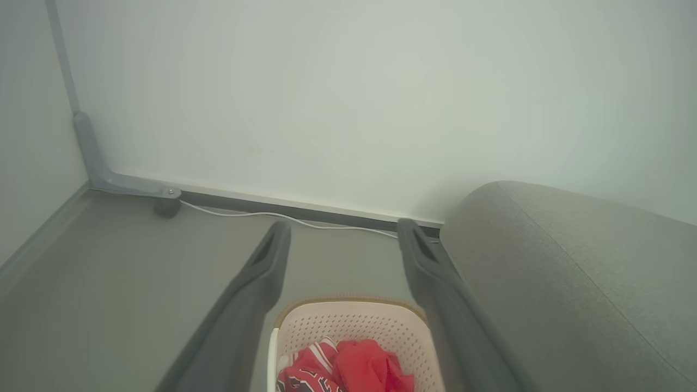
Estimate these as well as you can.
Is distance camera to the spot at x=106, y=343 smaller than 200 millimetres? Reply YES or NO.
NO

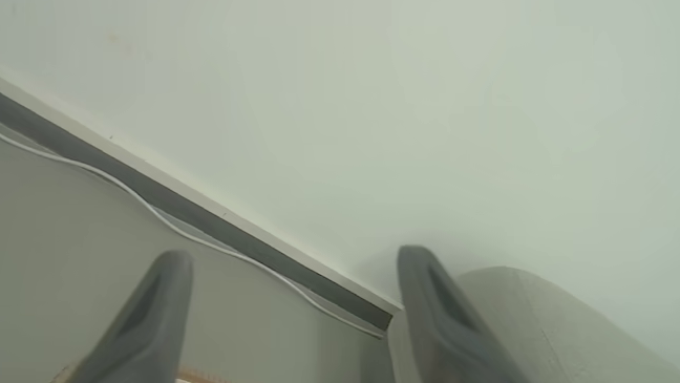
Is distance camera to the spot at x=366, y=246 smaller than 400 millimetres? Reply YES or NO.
NO

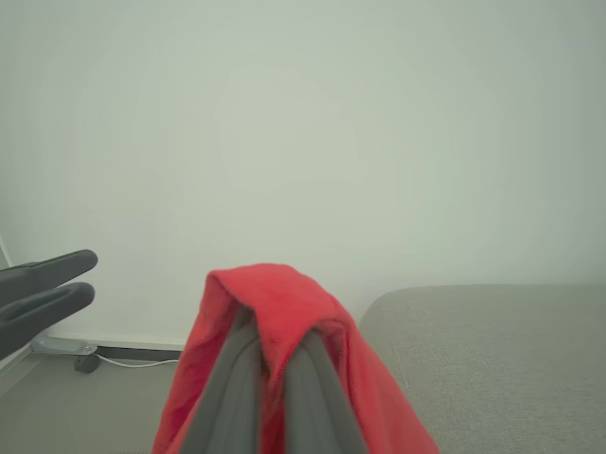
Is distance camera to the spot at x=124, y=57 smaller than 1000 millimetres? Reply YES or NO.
YES

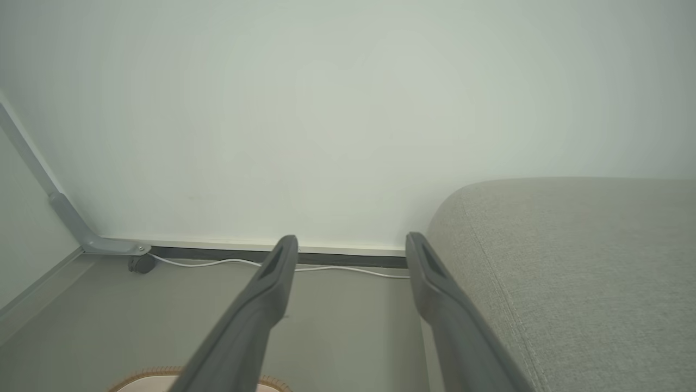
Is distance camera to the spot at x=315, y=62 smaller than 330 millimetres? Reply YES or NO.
NO

